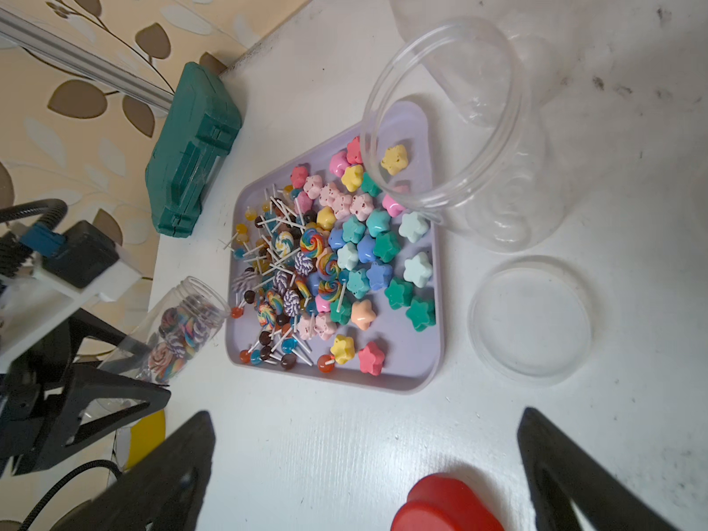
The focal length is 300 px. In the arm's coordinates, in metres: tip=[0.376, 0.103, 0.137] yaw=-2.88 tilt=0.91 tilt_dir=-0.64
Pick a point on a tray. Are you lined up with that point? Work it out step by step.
Tray: pixel (411, 349)
Going straight down, the gripper lands at: (486, 378)
Gap right in the picture: about -0.053 m
Gap up in the picture: about 0.014 m
Picture right, in the arm's axes = (cos(yaw), sin(yaw)) = (cos(-2.88), sin(-2.88)) = (-0.966, -0.259)
Picture up, in the arm's axes = (-sin(yaw), cos(yaw)) = (0.259, -0.966)
Move = gap right * picture right + gap up * picture up = -0.053 * (-0.966, -0.259) + 0.014 * (0.259, -0.966) = (0.055, 0.000) m
New position = tip + move = (0.376, 0.103) + (0.055, 0.000) = (0.431, 0.103) m
Distance to move = sqrt(0.055^2 + 0.000^2) = 0.055 m
Lined up (within 0.02 m)? 0.055 >= 0.02, so no
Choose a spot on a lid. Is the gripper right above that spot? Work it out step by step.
Lid: pixel (529, 316)
Going straight down, the gripper lands at: (486, 378)
Gap right in the picture: about 0.029 m
Gap up in the picture: about 0.037 m
Picture right, in the arm's axes = (cos(yaw), sin(yaw)) = (cos(-2.88), sin(-2.88)) = (-0.966, -0.259)
Picture up, in the arm's axes = (-sin(yaw), cos(yaw)) = (0.259, -0.966)
Move = gap right * picture right + gap up * picture up = 0.029 * (-0.966, -0.259) + 0.037 * (0.259, -0.966) = (-0.018, -0.043) m
New position = tip + move = (0.376, 0.103) + (-0.018, -0.043) = (0.358, 0.060) m
Distance to move = sqrt((-0.018)^2 + (-0.043)^2) = 0.047 m
Lined up (within 0.02 m)? 0.047 >= 0.02, so no
